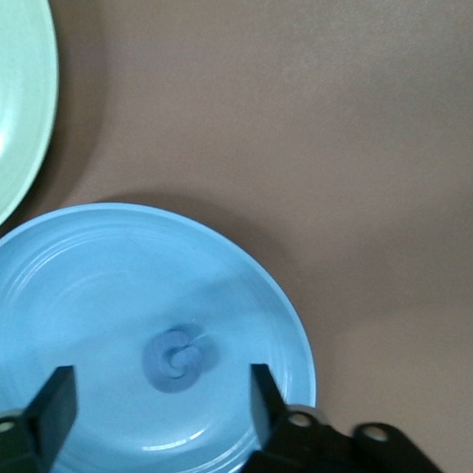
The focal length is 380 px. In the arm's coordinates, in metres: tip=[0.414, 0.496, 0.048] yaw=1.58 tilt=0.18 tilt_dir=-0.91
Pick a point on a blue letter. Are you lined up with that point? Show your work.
Blue letter: pixel (177, 357)
Going straight down, the gripper lands at: (181, 323)
Error right in the picture ≈ -0.002 m
Error up in the picture ≈ -0.020 m
Picture right, in the arm's axes = (cos(yaw), sin(yaw)) = (cos(1.58), sin(1.58)) = (-0.009, 1.000)
Picture up, in the arm's axes = (-sin(yaw), cos(yaw)) = (-1.000, -0.009)
Move = error right · picture right + error up · picture up = -0.002 · (-0.009, 1.000) + (-0.020) · (-1.000, -0.009) = (0.020, -0.002) m
Target = tip + move = (0.414, 0.496) + (0.020, -0.002) = (0.434, 0.494) m
Distance to move = √(0.020² + (-0.002)²) = 0.02010 m
Lined up (within 0.02 m)? 0.02010 ≥ 0.02, so no
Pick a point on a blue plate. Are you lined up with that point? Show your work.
Blue plate: pixel (67, 297)
Going straight down, the gripper lands at: (181, 323)
Error right in the picture ≈ -0.068 m
Error up in the picture ≈ 0.013 m
Picture right, in the arm's axes = (cos(yaw), sin(yaw)) = (cos(1.58), sin(1.58)) = (-0.009, 1.000)
Picture up, in the arm's axes = (-sin(yaw), cos(yaw)) = (-1.000, -0.009)
Move = error right · picture right + error up · picture up = -0.068 · (-0.009, 1.000) + 0.013 · (-1.000, -0.009) = (-0.012, -0.068) m
Target = tip + move = (0.414, 0.496) + (-0.012, -0.068) = (0.402, 0.428) m
Distance to move = √((-0.012)² + (-0.068)²) = 0.069 m
Lined up (within 0.02 m)? 0.069 ≥ 0.02, so no
